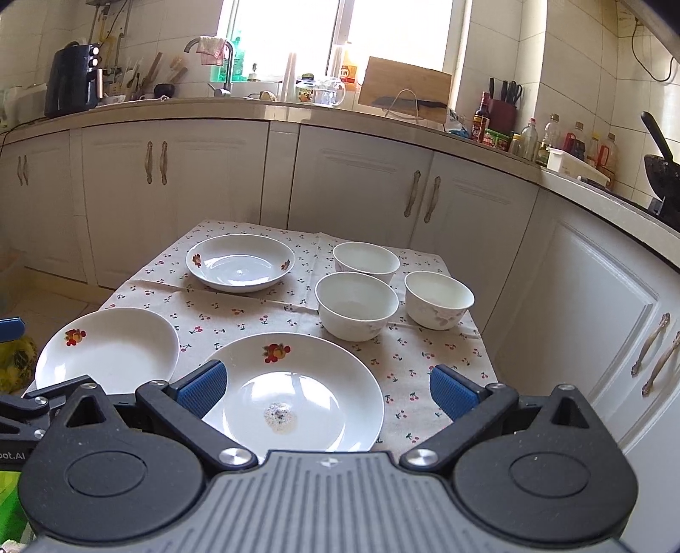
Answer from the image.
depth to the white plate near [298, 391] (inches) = 12.5
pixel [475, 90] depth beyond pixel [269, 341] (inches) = 28.3
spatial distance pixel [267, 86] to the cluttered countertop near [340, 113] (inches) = 26.8
